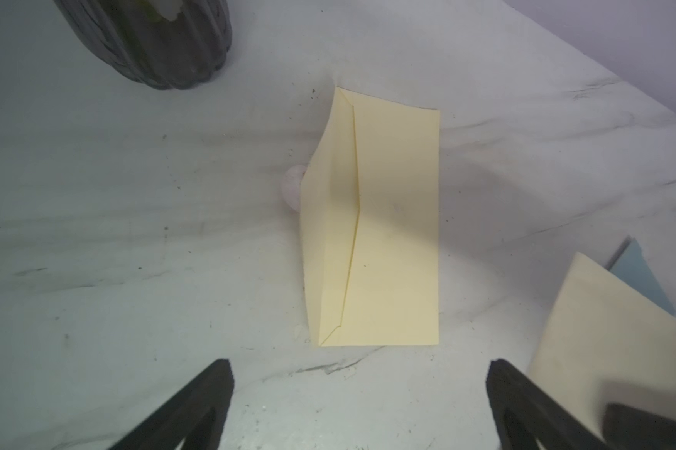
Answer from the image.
> is the gripper right of the cream envelope at pixel (395,224)
Return a boolean.
false
> left/right distance from the fingertips to the flower vase at pixel (159,40)
Answer in millimeters.
left 134
> find the forward offset of the flower vase at pixel (159,40) from the fingertips along the gripper's axis
Answer in millimeters. Number only.
143
> how far is the flower vase at pixel (159,40) off the gripper line vertically in the hand cam
Answer in millimeters.
up 114
